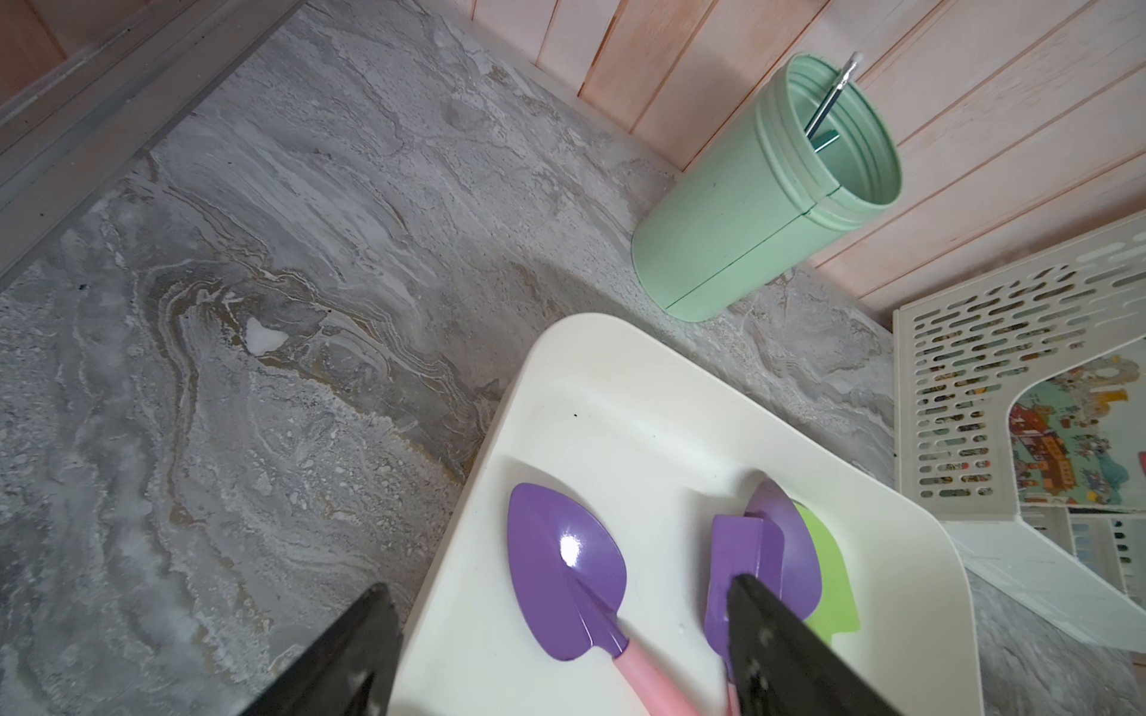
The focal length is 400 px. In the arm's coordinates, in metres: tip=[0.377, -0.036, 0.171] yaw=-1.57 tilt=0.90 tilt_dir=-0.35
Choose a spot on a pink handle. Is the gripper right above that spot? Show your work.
Pink handle: at (655, 682)
Spot straight below the gripper: (455, 556)
Error right in the picture ≈ 0.121 m
Error up in the picture ≈ -0.068 m
Picture right, in the arm's axes = (cos(yaw), sin(yaw)) = (cos(-1.57), sin(-1.57)) = (0.001, -1.000)
Picture up, in the arm's axes = (-sin(yaw), cos(yaw)) = (1.000, 0.001)
Move = error right · picture right + error up · picture up = 0.121 · (0.001, -1.000) + (-0.068) · (1.000, 0.001) = (-0.068, -0.121) m
Target = tip + move = (0.377, -0.036) + (-0.068, -0.121) = (0.309, -0.157) m
Distance to move = √((-0.068)² + (-0.121)²) = 0.139 m
Lined up (within 0.02 m)? 0.139 ≥ 0.02, so no
